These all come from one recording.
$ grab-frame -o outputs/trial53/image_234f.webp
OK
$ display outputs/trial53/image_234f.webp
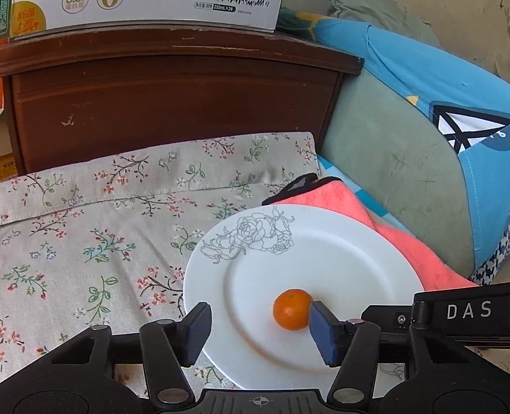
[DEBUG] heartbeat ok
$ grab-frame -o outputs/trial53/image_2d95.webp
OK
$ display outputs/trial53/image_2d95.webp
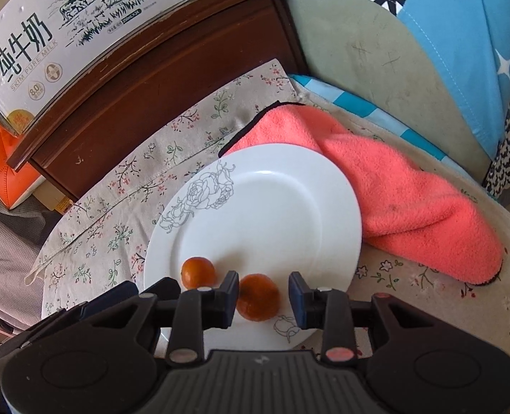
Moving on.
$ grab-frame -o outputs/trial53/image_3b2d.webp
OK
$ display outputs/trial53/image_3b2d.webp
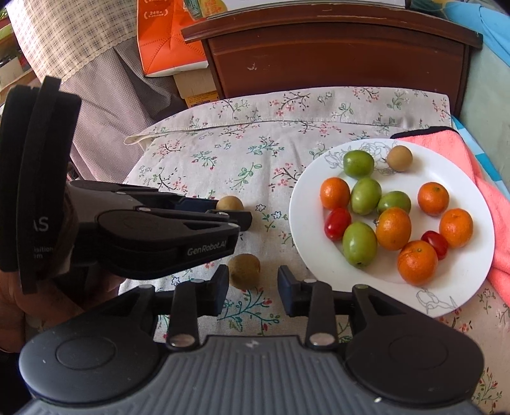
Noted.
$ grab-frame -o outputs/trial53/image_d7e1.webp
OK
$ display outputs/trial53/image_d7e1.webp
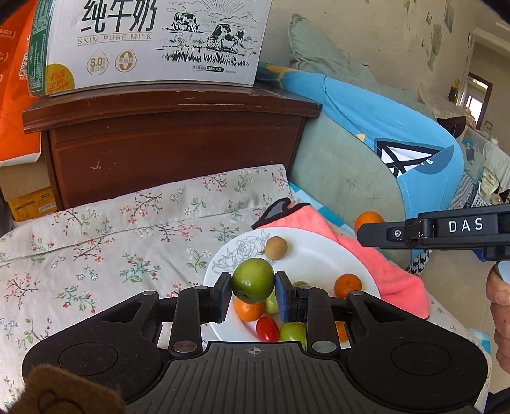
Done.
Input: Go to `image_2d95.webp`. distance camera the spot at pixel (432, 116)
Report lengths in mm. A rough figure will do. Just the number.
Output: 203
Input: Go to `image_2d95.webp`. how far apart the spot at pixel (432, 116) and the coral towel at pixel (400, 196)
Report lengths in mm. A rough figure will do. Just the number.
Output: 105
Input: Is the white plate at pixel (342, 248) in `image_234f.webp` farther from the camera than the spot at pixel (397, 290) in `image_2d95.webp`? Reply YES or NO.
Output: YES.
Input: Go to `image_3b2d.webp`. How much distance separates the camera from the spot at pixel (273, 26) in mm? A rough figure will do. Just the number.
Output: 263
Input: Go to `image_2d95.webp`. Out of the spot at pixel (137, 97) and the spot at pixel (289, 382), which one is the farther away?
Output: spot at pixel (137, 97)
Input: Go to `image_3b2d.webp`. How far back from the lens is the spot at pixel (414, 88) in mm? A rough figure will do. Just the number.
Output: 279
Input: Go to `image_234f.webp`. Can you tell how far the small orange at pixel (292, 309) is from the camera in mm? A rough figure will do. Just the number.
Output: 192
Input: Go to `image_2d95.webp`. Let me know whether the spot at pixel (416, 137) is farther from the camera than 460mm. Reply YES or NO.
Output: NO.
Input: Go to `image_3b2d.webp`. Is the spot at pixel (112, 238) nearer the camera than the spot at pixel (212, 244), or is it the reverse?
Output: spot at pixel (112, 238)
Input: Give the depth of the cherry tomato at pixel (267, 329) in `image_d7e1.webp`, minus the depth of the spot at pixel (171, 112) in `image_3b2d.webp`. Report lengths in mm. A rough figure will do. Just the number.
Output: -353
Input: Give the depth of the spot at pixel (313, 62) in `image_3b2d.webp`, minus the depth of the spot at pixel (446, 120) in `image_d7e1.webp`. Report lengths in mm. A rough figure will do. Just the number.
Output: -939
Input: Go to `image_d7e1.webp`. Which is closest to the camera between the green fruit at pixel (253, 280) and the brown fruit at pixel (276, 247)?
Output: green fruit
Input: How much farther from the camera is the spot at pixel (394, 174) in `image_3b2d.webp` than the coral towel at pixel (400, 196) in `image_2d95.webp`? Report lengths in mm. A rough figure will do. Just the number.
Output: 38
